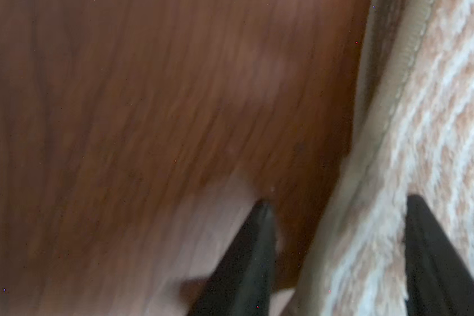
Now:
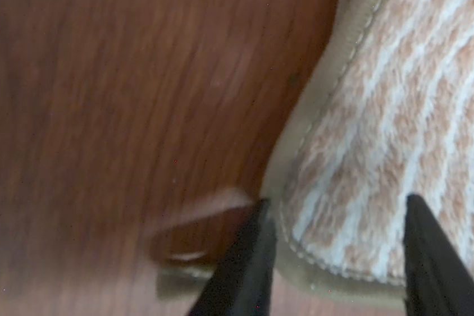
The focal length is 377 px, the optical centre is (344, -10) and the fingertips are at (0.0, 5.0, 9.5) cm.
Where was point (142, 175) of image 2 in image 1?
[155, 239]
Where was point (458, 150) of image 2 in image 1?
[458, 216]
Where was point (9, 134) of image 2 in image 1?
[38, 196]
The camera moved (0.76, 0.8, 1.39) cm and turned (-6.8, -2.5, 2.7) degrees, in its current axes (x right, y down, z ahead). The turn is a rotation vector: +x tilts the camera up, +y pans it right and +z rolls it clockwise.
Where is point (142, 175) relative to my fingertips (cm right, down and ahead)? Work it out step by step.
In image 1: (155, 239)
Lens distortion: small
With the camera's turn undone = (155, 239) rotated by (6.8, 2.5, -2.7) degrees = (197, 183)
Disparity in x = 197 − 142 = 55 px
Pixels from centre = 197 − 344 = -147 px
Depth = (focal length × move right − pixels from centre × move ahead) ÷ disparity = (377 × 0.76 − (-147) × 1.39) ÷ 55 = (286.52 − (-204.33)) ÷ 55 = 490.85 ÷ 55 = 8.9 cm
Right of the camera ≈ -4.8 cm
Down from the camera ≈ 4.1 cm
From the fingertips = (right, down, depth) − fingertips = (-4.8, 4.1, 8.9) − (0.0, 5.0, 9.5) = (-4.8, -0.9, -0.6) cm
Is that point where the fingertips would close? maybe
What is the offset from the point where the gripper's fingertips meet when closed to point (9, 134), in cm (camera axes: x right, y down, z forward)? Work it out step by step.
In image 1: (38, 196)
Lens distortion: small
With the camera's turn undone = (38, 196) rotated by (6.8, 2.5, -2.7) degrees = (88, 148)
Disparity in x = 88 − 9 = 79 px
Pixels from centre = 88 − 344 = -256 px
Depth = (focal length × move right − pixels from centre × move ahead) ÷ disparity = (377 × 0.76 − (-256) × 1.39) ÷ 79 = (286.52 − (-355.84)) ÷ 79 = 642.36 ÷ 79 = 8.1 cm
Right of the camera ≈ -7.2 cm
Down from the camera ≈ 2.9 cm
From the fingertips = (right, down, depth) − fingertips = (-7.2, 2.9, 8.1) − (0.0, 5.0, 9.5) = (-7.2, -2.1, -1.4) cm
Is that point where the fingertips would close? no
